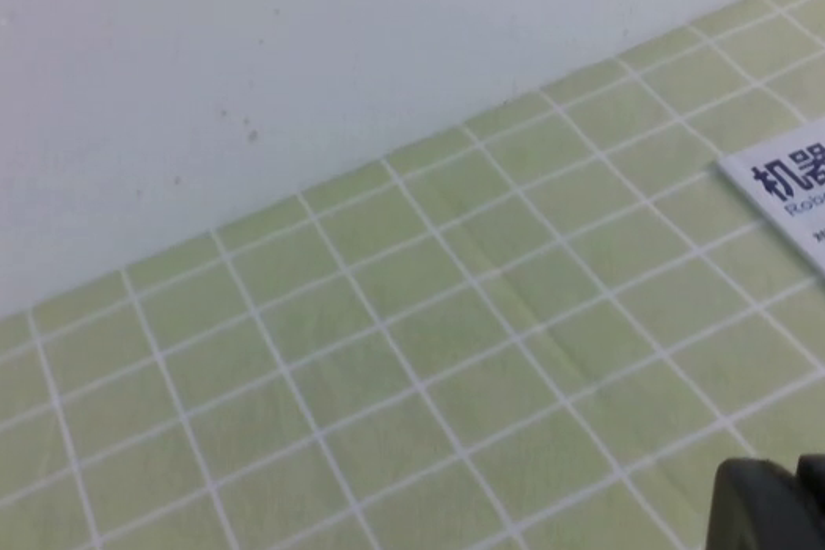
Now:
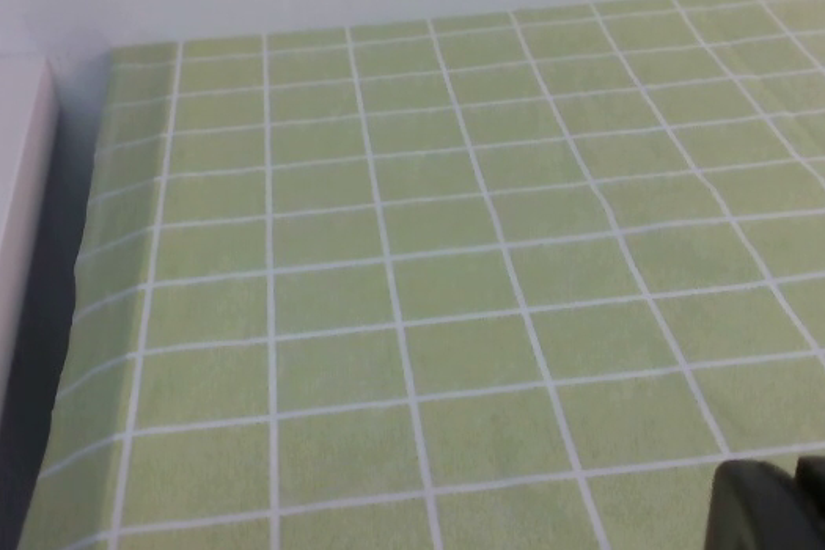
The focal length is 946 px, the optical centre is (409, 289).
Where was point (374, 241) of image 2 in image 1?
out of view
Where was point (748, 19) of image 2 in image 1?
[468, 178]
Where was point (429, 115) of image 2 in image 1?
[151, 447]
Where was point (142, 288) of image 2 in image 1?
out of view
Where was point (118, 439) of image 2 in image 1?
out of view
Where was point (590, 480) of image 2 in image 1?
out of view
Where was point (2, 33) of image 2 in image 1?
out of view
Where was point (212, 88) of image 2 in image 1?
out of view
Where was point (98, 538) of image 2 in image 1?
out of view
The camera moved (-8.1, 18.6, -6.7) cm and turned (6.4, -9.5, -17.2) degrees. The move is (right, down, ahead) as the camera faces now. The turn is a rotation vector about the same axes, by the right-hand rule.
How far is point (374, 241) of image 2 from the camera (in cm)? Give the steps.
In image 1: out of view, so can't triangulate
Estimated depth ≈ 42.2 cm
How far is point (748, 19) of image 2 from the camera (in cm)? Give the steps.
In image 1: (468, 178)
Lens distortion: small
Corrected for the turn = (468, 178) rotated by (-6.4, 9.5, 17.2) degrees = (641, 328)
Shift in y = 328 − 19 = 309 px
Pixels from centre = 328 − 289 = 39 px
Depth = (focal length × move down − pixels from centre × move ahead) / shift = (946 × 18.6 − 39 × (-6.7)) / 309 = (17595.6 − (-261.3)) / 309 = 17856.9 / 309 = 57.8 cm
